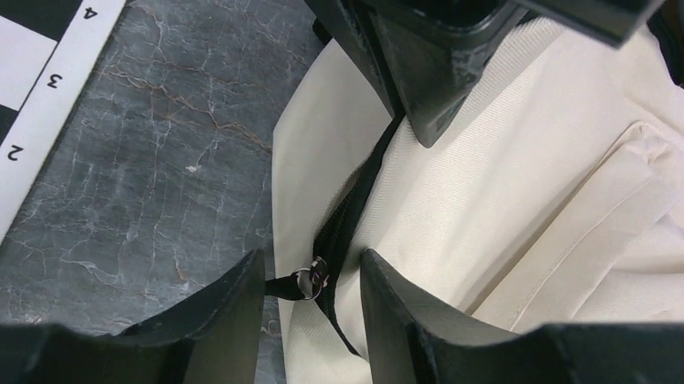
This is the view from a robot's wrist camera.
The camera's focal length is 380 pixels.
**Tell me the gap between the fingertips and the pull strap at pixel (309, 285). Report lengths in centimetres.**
roughly 1.2 cm

